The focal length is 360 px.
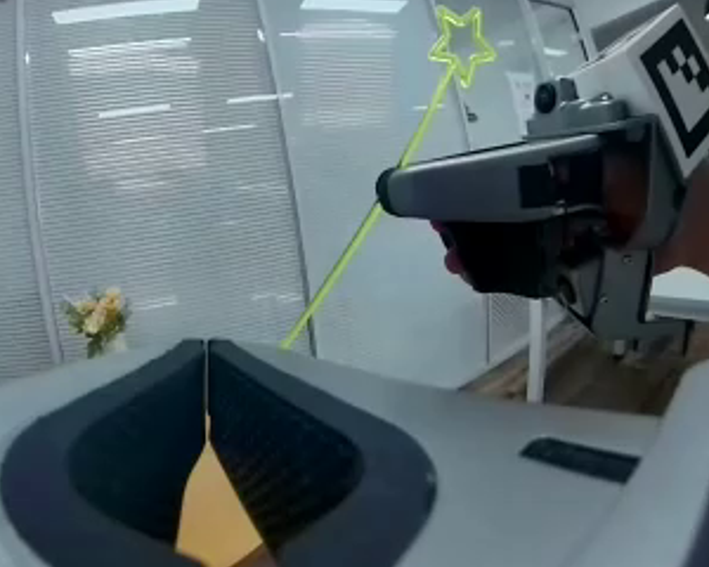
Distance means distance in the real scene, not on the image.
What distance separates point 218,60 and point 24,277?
1201 millimetres

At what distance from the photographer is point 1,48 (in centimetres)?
69.6

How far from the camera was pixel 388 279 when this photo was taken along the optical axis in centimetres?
178.0

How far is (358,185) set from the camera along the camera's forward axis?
63.49 inches

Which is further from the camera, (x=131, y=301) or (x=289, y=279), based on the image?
(x=289, y=279)

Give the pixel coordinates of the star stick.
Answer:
[459,46]

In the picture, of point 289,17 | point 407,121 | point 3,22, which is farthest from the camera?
point 407,121

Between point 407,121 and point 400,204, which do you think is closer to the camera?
point 400,204

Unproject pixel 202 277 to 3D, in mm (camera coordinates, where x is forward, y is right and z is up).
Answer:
(1322, -573, 2)

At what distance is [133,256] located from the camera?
1.17m

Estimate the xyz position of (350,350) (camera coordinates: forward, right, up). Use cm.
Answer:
(173.9, -1.1, -30.4)

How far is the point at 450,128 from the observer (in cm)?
187.2

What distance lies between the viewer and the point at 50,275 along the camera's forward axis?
1018 mm

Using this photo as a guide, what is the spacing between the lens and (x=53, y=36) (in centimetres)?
80.1

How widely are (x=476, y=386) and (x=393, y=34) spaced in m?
1.90

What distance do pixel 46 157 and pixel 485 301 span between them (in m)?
2.28

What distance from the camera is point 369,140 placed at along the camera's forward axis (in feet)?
5.29

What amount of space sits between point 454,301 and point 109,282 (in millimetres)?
1664
